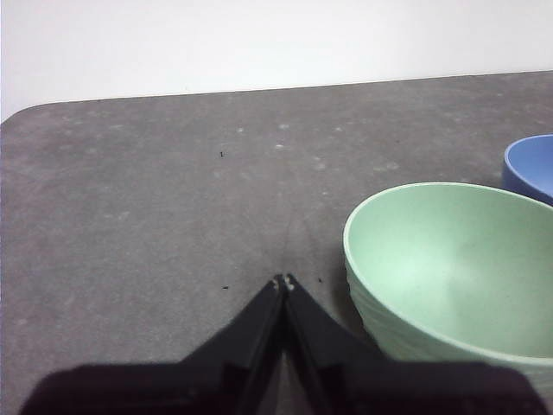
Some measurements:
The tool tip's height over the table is 4.9 in.
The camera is 8.6 in above the table.
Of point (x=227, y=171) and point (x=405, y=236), point (x=405, y=236) is higher.
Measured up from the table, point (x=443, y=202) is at 2.6 in.
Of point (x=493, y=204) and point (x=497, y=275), point (x=493, y=204) is higher.
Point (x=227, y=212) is 0.0 in above the table.
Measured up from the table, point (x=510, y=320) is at 0.6 in.
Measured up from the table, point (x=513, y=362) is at 3.1 in.
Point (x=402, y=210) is 2.4 in above the table.
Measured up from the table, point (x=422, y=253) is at 1.1 in.
